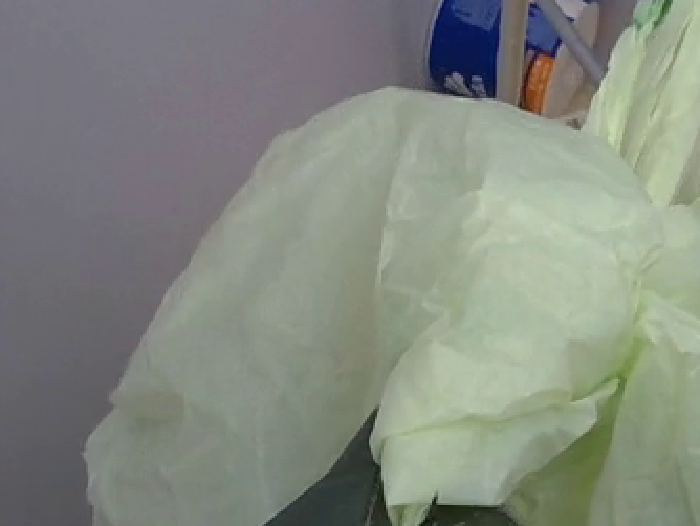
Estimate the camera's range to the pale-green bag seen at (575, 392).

11.8 centimetres

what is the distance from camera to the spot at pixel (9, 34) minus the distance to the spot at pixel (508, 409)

19.8 centimetres

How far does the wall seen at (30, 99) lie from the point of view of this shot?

32.3 centimetres

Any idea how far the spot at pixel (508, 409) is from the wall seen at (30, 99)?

26.8 centimetres

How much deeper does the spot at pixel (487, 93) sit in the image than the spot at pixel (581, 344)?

50.9 centimetres

